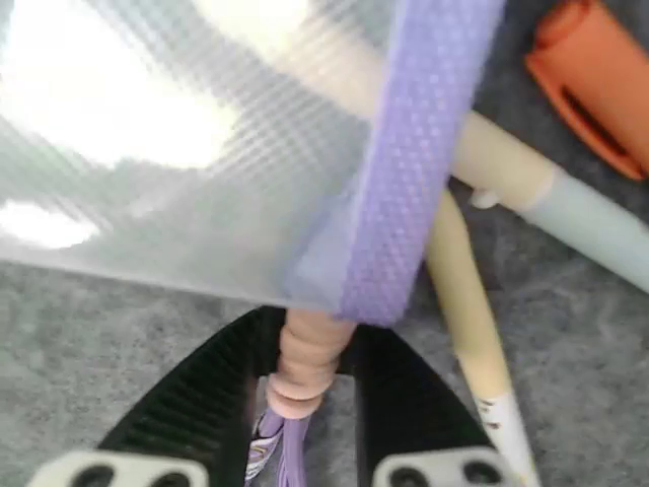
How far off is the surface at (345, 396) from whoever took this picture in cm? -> 14.8 cm
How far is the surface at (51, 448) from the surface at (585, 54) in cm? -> 20.3 cm
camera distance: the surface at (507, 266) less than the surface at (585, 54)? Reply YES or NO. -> NO
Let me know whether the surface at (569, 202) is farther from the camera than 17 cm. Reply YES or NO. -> NO
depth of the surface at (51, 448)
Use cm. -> 16.8 cm
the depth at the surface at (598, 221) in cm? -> 10.9 cm
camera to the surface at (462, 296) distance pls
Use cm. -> 12.0 cm
